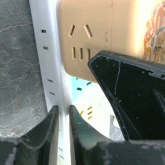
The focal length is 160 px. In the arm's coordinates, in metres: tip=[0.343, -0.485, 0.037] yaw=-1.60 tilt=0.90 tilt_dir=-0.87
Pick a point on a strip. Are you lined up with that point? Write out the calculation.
Strip: at (48, 56)
Going straight down, the gripper lands at: (46, 101)
Gap right in the image ≈ -0.010 m
Gap up in the image ≈ 0.050 m
Image right, in the arm's axes = (cos(yaw), sin(yaw)) = (cos(-1.60), sin(-1.60)) = (-0.029, -1.000)
Image up, in the arm's axes = (-sin(yaw), cos(yaw)) = (1.000, -0.029)
Move = gap right × image right + gap up × image up = -0.010 × (-0.029, -1.000) + 0.050 × (1.000, -0.029) = (0.050, 0.009) m
New position = tip + move = (0.343, -0.485) + (0.050, 0.009) = (0.393, -0.476) m
Length of the move = √(0.050² + 0.009²) = 0.051 m
Lined up (within 0.02 m)? 0.051 ≥ 0.02, so no
